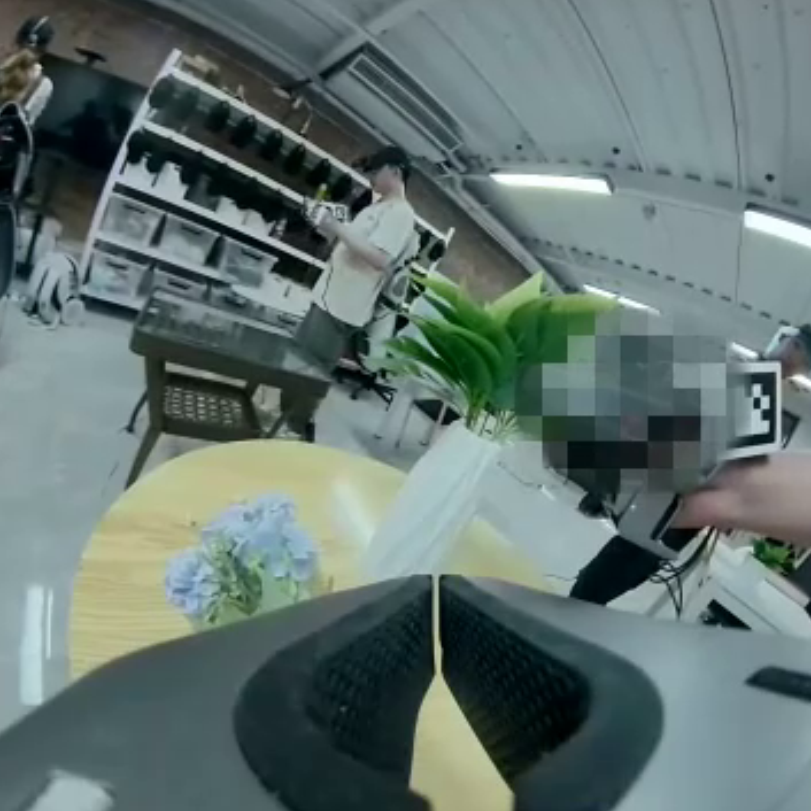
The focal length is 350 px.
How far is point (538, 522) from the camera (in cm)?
271.2
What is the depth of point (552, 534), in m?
2.636
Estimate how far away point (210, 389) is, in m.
1.332
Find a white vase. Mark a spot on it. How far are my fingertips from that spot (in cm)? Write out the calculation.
Where the fingertips would meet: at (452, 567), depth ≈ 11.0 cm
White vase: at (428, 501), depth ≈ 27.5 cm
Forward = object depth − fingertip depth = 27.5 − 11.0 = 16.5 cm
Right of the fingertips ≈ -0.8 cm
Down from the fingertips ≈ 2.3 cm
Total distance = √(forward² + right² + down²) = √(16.5² + (-0.8)² + 2.3²) = 16.7 cm
